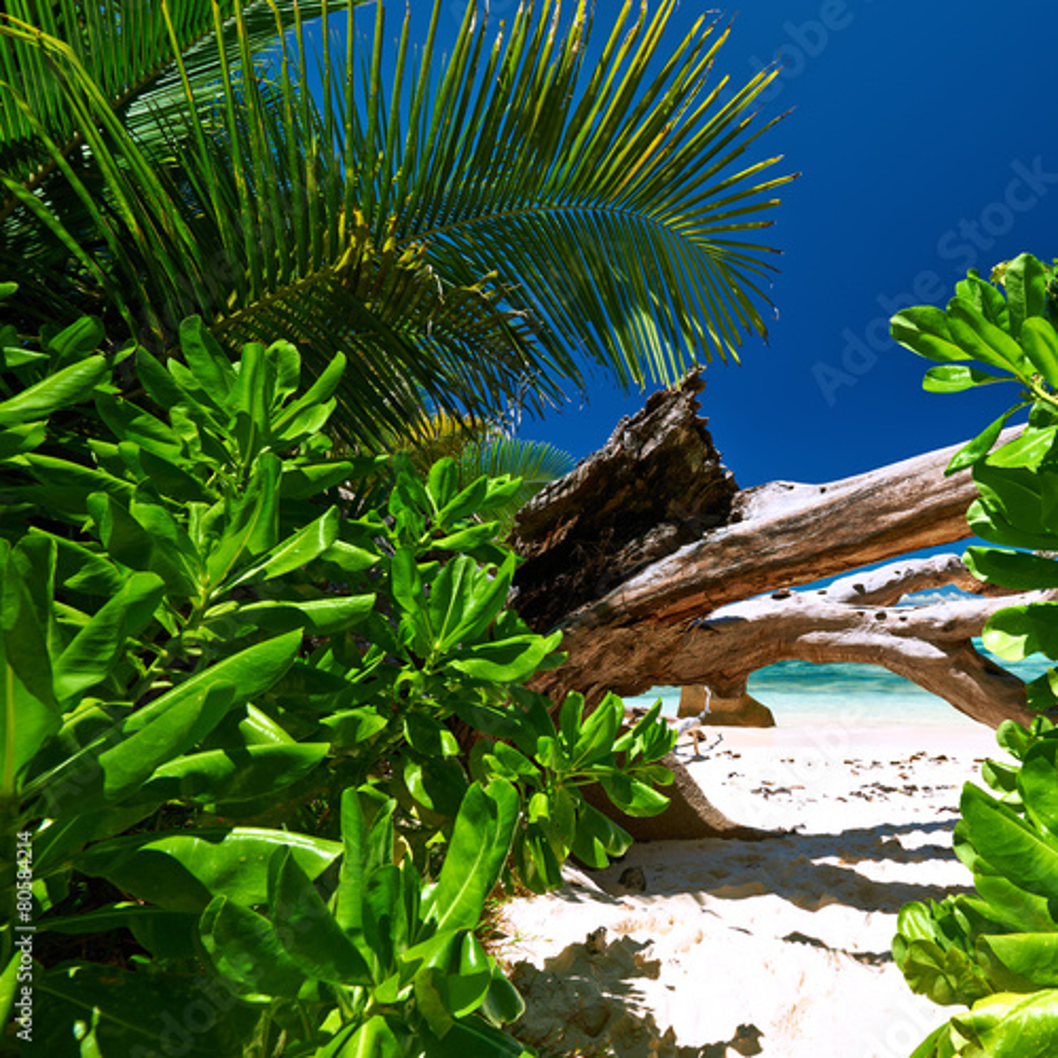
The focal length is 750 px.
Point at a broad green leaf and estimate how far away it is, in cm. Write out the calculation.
Position in the image: (202, 864)
Edge pixels: (77, 868), (337, 855)
Size in the image = √((337 - 77)² + (868 - 855)²) = 260 px
Physical size ≈ 16.0 cm
Depth = focal length · physical size / size in the image = 750 · 16.0 / 260 = 46.2 cm
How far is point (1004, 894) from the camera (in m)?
0.465
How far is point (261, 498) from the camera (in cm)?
52.4
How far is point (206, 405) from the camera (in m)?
0.656
